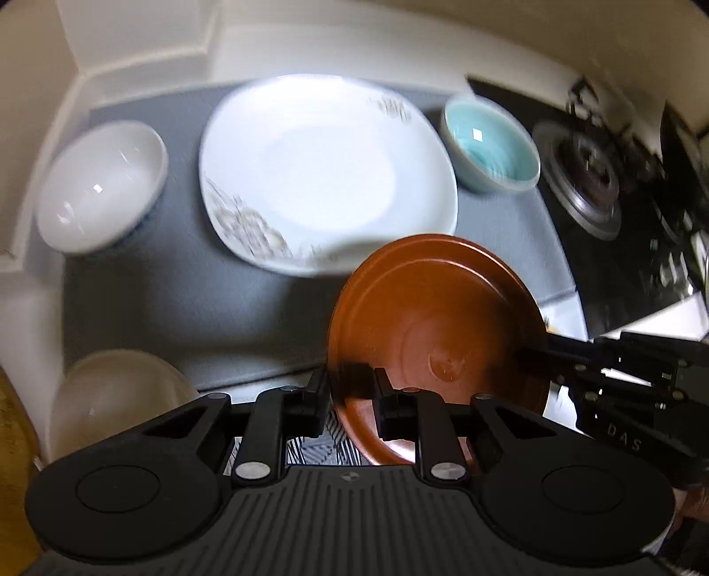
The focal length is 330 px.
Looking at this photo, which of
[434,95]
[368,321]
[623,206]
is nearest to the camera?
[368,321]

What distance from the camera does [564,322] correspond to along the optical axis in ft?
0.952

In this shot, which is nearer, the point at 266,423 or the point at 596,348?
the point at 266,423

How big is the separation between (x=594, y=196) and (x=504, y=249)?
21.7cm

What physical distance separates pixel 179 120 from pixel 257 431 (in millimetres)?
296

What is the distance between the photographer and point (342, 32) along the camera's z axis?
0.352m

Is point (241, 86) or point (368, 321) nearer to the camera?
point (368, 321)

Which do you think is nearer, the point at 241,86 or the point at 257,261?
the point at 257,261

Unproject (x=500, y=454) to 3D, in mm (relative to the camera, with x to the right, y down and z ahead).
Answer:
(35, 36, 66)

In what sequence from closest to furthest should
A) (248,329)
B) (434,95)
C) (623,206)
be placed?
(248,329), (434,95), (623,206)

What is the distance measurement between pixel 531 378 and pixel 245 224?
0.215m

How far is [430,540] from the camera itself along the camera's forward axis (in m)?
0.043

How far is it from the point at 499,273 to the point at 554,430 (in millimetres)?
133

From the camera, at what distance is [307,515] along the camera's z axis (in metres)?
0.049

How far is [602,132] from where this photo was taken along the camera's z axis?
0.473 meters

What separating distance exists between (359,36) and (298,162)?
0.896ft

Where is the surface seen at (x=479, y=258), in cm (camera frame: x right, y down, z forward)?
(7.6, -2.4, 18.5)

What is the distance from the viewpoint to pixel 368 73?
0.332 m

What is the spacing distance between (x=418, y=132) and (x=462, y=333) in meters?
0.196

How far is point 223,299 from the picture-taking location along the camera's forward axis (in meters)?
0.223

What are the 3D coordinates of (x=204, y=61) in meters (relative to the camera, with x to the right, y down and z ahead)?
(-0.148, -0.242, 0.250)

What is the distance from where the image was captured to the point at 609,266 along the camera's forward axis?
0.348 m

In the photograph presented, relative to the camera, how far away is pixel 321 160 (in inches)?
10.56
